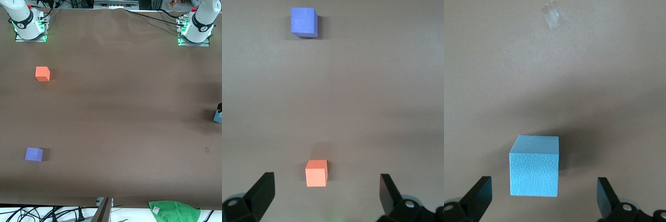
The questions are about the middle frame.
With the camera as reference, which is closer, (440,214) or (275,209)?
(440,214)

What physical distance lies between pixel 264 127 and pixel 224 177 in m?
0.243

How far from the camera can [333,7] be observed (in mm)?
499

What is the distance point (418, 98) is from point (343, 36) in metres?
0.292

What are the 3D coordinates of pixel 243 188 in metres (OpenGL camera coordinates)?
(-0.317, -0.274, -0.640)

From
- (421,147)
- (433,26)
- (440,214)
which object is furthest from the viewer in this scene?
(421,147)

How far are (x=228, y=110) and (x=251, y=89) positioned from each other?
0.354 ft

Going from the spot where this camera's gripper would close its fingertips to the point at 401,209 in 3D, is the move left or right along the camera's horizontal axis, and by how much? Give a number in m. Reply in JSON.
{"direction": "right", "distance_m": 0.042}

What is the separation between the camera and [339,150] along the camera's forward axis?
1.927 ft

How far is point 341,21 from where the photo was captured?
505 mm

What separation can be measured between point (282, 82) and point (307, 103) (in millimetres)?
98

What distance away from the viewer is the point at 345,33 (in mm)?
511

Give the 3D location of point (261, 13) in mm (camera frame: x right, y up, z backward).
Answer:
(-202, 277, -515)

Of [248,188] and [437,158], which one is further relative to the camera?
[248,188]

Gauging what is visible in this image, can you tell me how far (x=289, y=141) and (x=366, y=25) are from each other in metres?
0.426

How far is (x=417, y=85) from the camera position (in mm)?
528

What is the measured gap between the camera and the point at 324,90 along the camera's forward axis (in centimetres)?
54.9

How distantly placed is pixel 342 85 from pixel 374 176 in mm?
325

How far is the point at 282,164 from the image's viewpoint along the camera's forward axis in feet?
2.006

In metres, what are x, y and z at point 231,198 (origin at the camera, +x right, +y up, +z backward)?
(-0.066, -0.058, -0.119)

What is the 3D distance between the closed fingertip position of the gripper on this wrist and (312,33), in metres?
0.410

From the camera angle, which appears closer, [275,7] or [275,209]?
[275,7]

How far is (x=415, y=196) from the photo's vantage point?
60.5 cm

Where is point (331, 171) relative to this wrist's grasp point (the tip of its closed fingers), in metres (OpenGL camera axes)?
(0.000, -0.146, -0.442)

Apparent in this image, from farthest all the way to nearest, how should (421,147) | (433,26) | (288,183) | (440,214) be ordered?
(288,183) > (421,147) > (433,26) > (440,214)

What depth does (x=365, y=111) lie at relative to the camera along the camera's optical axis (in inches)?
21.83

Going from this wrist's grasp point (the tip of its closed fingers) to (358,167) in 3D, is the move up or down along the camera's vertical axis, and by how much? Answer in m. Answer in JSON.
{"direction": "down", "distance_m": 0.130}
